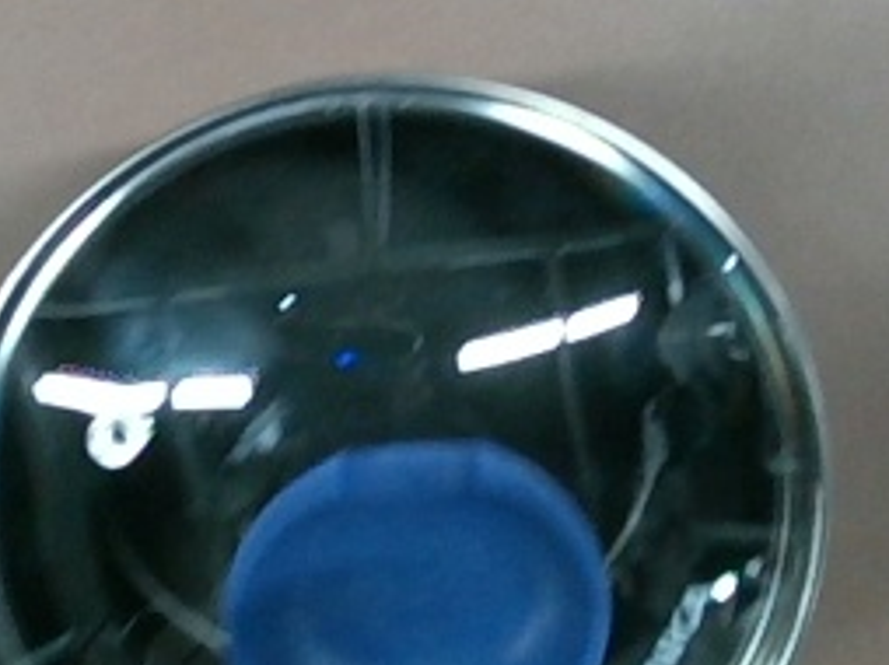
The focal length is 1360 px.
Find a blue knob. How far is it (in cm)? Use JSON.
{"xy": [425, 610], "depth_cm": 21.4}
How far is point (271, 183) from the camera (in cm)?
25.8
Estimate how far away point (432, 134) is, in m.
0.25
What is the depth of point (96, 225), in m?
0.25
